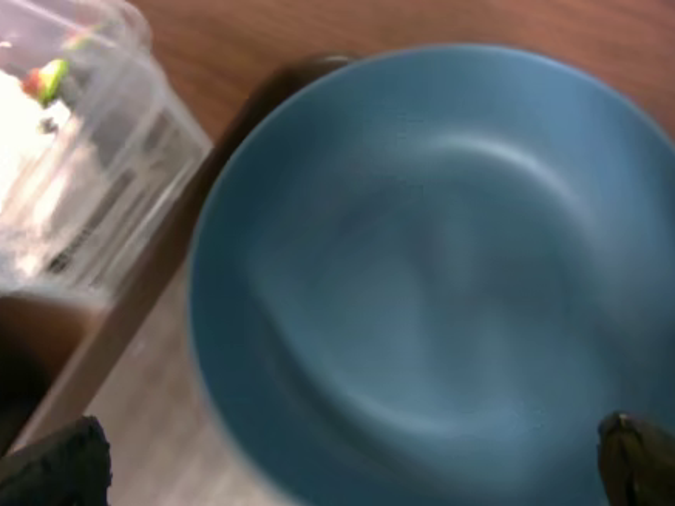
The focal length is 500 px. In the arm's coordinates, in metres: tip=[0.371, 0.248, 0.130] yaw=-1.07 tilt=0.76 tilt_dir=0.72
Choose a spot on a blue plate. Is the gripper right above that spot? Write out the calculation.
Blue plate: at (462, 292)
Spot straight below the gripper: (404, 447)
Offset right in the picture ≈ 0.029 m
Offset up in the picture ≈ 0.069 m
Picture right, in the arm's axes = (cos(yaw), sin(yaw)) = (cos(-1.07), sin(-1.07)) = (0.480, -0.877)
Picture up, in the arm's axes = (-sin(yaw), cos(yaw)) = (0.877, 0.480)
Move = offset right × picture right + offset up × picture up = 0.029 × (0.480, -0.877) + 0.069 × (0.877, 0.480) = (0.074, 0.008) m
New position = tip + move = (0.371, 0.248) + (0.074, 0.008) = (0.445, 0.256) m
Length of the move = √(0.074² + 0.008²) = 0.074 m
Lined up (within 0.02 m)? 0.074 ≥ 0.02, so no
